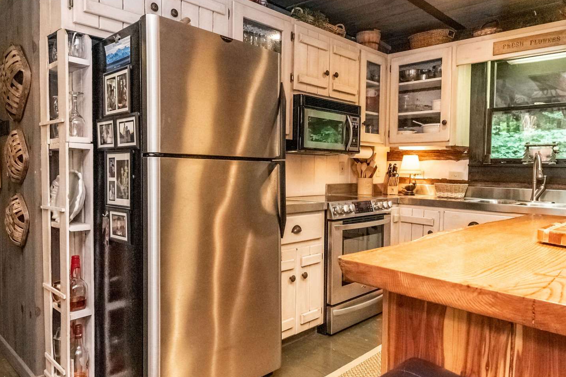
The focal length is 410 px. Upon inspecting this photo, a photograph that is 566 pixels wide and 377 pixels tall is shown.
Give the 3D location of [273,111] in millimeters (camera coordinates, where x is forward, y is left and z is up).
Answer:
(2169, 49, 404)

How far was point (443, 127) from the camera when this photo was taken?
3.52 metres

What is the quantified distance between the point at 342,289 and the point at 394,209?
881 millimetres

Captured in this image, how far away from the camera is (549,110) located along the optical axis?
3.27 metres

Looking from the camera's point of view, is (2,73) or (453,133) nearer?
(2,73)

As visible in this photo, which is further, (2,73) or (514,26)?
(514,26)

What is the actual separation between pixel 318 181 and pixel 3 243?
2.34 m

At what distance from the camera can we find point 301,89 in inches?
119

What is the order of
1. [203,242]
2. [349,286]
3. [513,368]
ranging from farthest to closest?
[349,286] → [203,242] → [513,368]

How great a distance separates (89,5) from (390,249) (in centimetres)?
170

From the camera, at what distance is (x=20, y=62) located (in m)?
2.10

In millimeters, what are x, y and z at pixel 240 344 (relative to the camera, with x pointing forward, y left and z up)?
(2045, 211, -768)

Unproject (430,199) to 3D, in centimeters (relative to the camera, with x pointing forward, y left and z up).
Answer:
(331, -119, -9)

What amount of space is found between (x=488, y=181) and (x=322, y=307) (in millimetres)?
1889

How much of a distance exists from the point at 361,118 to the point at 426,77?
29.0 inches

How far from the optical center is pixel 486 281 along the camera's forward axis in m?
0.88

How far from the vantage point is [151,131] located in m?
1.69

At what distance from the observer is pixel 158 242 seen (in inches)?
67.5

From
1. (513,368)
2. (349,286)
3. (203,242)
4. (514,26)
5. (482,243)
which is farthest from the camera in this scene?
(514,26)

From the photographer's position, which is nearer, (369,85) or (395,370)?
(395,370)

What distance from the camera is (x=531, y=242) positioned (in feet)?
4.45

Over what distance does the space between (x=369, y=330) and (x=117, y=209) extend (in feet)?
6.56

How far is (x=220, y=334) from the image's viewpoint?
1952 millimetres
